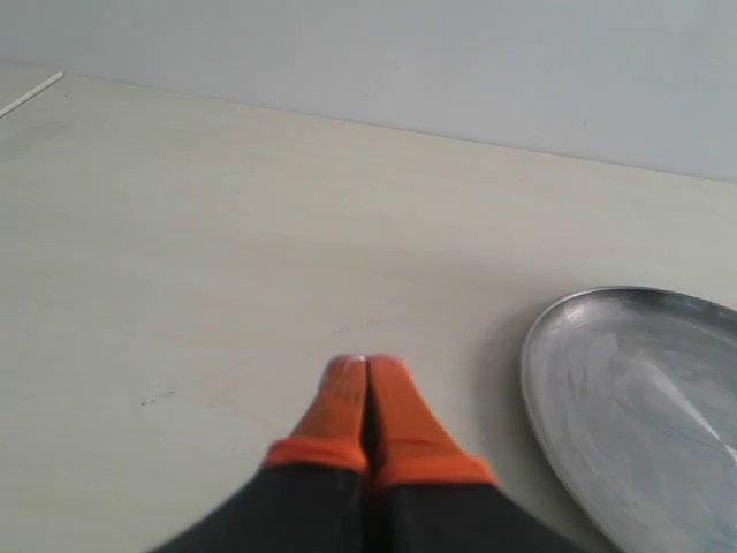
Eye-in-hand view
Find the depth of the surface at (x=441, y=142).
around 640mm
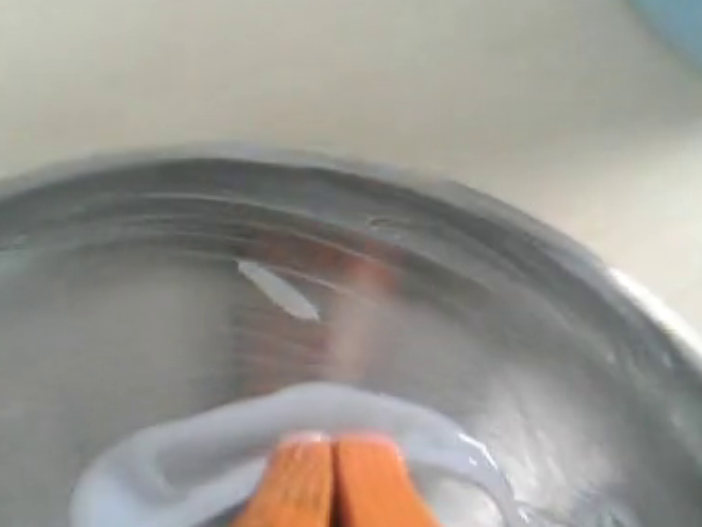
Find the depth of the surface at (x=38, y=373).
around 194mm
